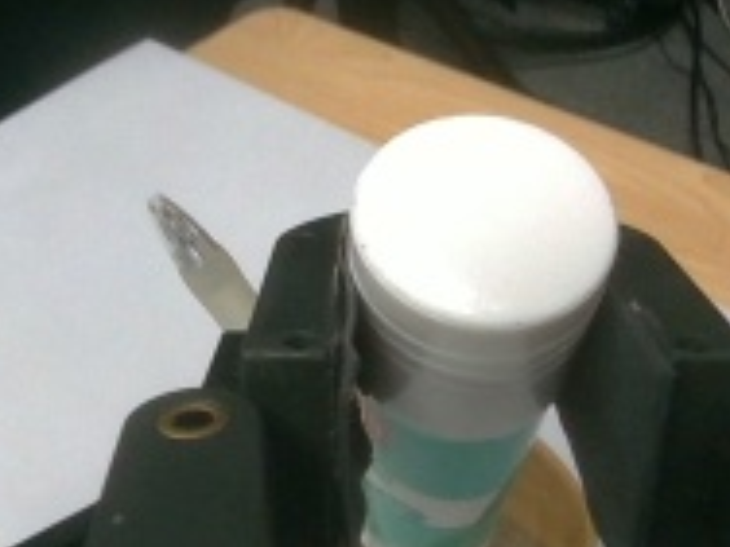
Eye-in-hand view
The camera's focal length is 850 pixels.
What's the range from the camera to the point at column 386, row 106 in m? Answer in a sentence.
It's 0.465 m away.

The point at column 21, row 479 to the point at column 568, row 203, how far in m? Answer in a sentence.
That's roughly 0.268 m.

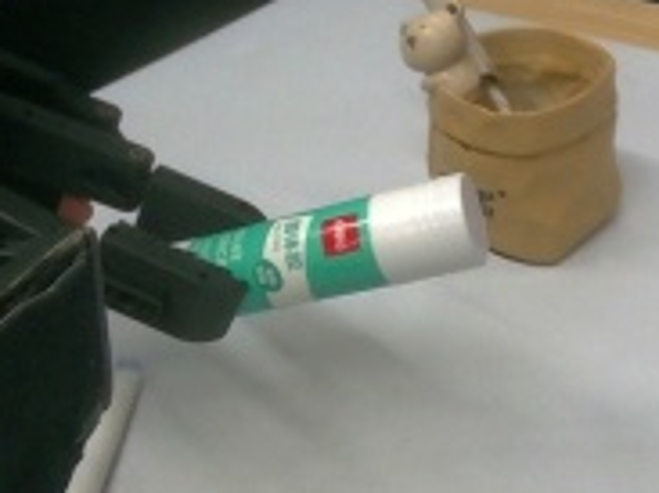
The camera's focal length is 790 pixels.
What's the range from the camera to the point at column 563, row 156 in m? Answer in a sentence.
It's 0.293 m away.

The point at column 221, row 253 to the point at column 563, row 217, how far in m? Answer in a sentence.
That's roughly 0.153 m.

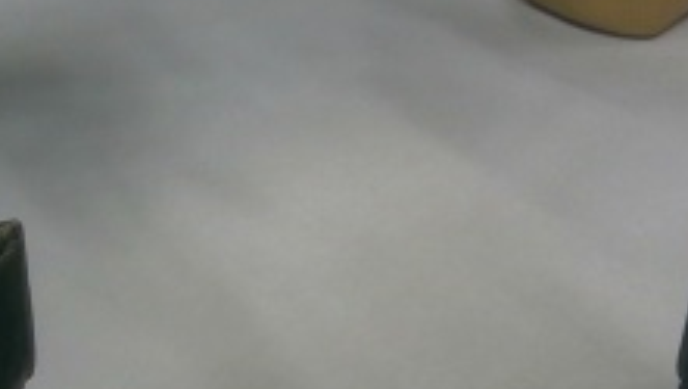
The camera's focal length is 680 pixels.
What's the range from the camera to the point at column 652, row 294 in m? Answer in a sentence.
It's 0.191 m away.

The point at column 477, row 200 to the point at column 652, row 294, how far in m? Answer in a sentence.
That's roughly 0.059 m.

